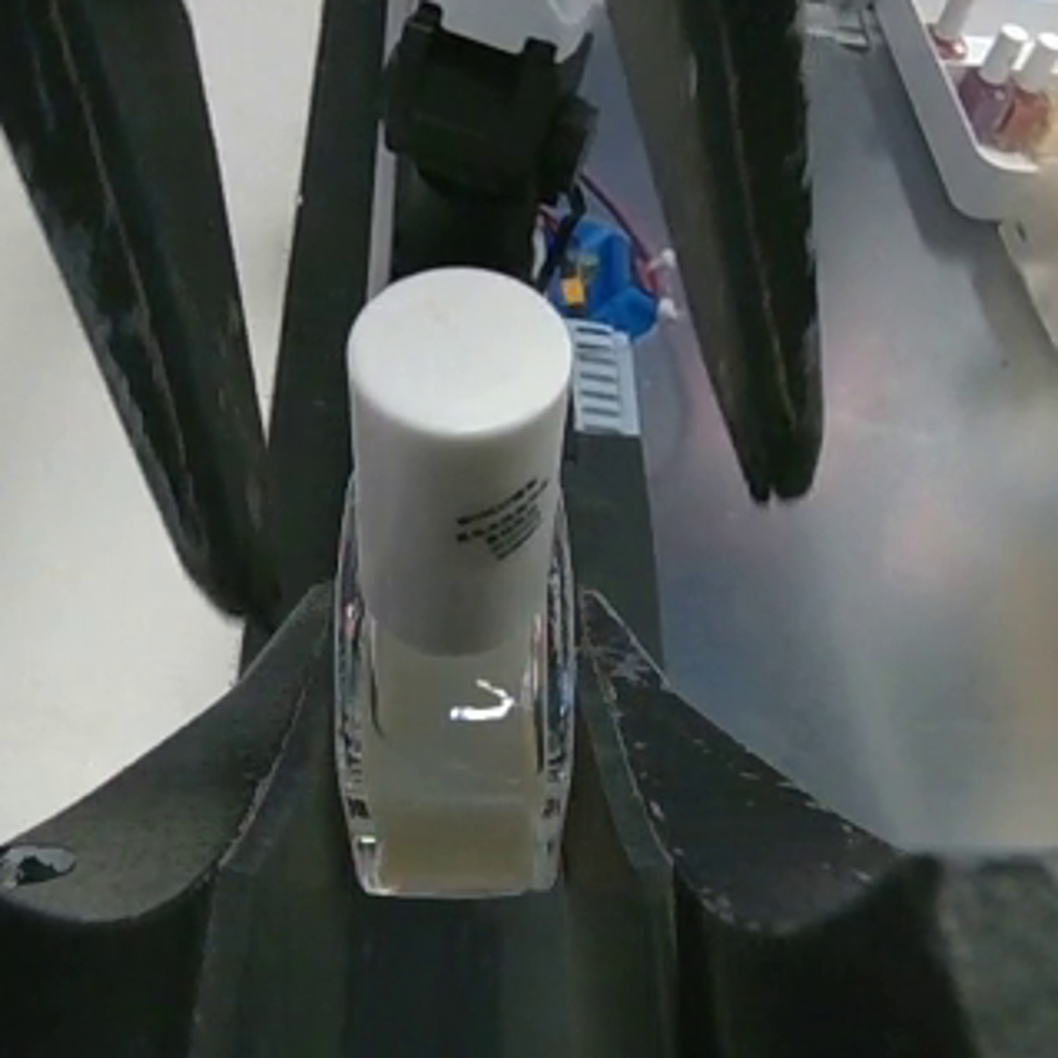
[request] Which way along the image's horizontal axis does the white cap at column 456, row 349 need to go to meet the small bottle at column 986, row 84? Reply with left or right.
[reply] Right
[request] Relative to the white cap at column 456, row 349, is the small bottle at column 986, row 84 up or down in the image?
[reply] Up
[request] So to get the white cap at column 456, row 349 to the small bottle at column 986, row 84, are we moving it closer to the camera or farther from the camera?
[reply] Farther
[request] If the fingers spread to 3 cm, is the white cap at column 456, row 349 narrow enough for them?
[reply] Yes
